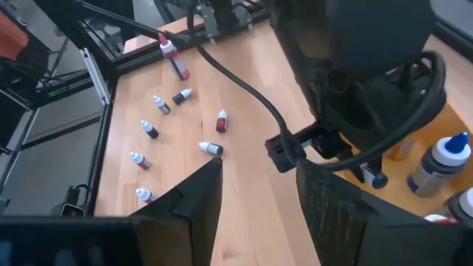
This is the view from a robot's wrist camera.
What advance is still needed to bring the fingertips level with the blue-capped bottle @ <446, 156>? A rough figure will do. Roughly 5 inches.
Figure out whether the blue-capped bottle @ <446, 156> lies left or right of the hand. Right, judging by the image.
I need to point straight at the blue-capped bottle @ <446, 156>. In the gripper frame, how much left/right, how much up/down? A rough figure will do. Move the gripper 8 inches to the right and 2 inches down.
